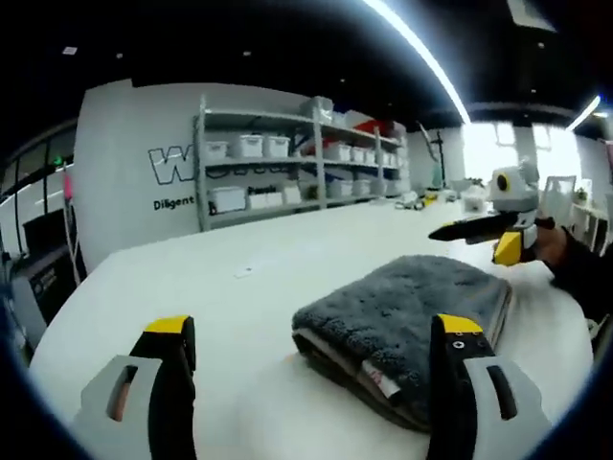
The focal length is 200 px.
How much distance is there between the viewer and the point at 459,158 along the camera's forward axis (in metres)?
4.141

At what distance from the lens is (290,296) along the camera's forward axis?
28.5 cm

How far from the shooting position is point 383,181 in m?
3.625

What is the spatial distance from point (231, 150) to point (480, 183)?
4.260 meters

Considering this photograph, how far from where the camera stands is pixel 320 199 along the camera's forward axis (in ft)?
8.848

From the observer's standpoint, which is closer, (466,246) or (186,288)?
(186,288)

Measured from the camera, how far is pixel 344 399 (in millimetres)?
113

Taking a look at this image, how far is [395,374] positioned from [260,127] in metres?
2.951

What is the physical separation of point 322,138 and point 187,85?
2421 mm

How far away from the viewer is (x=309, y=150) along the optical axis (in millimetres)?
3217

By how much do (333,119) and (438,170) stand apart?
176.4 cm

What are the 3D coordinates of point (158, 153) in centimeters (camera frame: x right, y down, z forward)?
(-185.2, -92.4, 185.1)

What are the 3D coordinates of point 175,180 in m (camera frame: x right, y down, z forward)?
(-1.655, -0.601, 2.065)

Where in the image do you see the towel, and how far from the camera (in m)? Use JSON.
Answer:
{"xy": [402, 315], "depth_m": 0.127}

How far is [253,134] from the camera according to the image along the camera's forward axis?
2594 millimetres

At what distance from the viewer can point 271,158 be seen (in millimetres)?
2142

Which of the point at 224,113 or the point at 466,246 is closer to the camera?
the point at 466,246

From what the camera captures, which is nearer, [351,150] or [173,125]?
[173,125]
